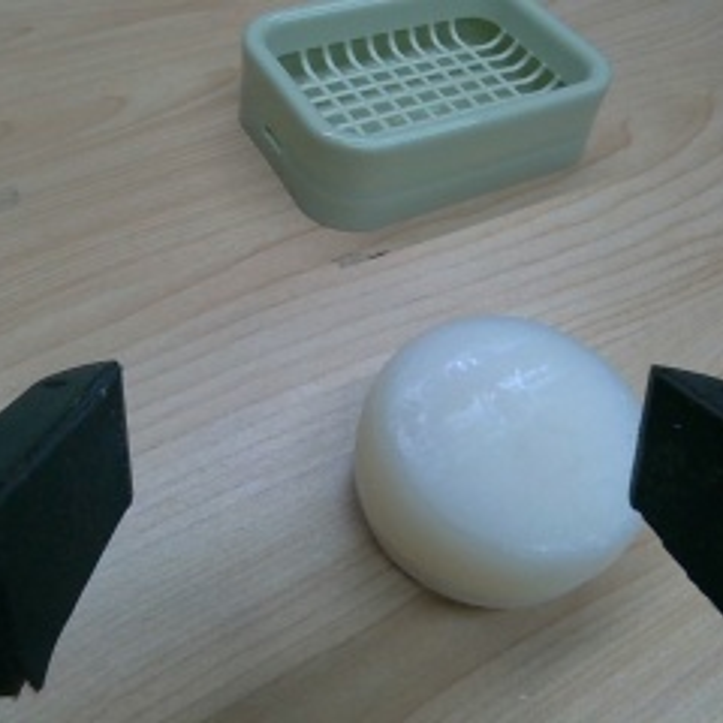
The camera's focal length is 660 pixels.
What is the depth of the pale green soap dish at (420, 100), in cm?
23.8
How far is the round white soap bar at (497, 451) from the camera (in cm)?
14.8
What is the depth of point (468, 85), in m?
0.253
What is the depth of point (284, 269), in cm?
21.1
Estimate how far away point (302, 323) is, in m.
0.199
